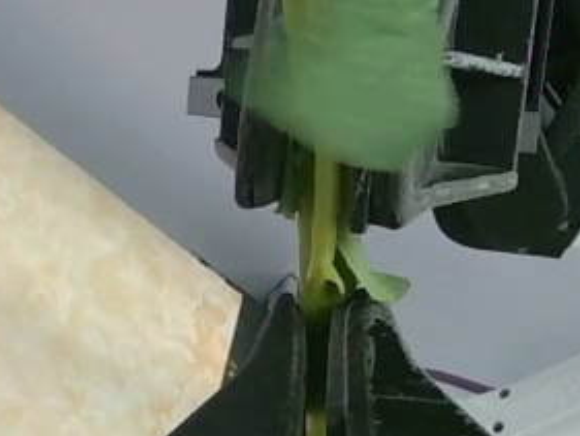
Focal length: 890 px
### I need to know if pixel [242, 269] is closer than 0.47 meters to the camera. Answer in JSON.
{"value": false}

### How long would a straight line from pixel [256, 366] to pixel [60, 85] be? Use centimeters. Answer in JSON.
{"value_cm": 67.8}

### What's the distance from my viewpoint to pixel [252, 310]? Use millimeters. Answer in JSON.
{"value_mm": 753}

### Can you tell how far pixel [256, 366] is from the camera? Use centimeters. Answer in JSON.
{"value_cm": 10.8}

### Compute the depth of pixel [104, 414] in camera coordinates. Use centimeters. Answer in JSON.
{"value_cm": 56.0}

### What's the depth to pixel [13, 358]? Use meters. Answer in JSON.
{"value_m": 0.536}

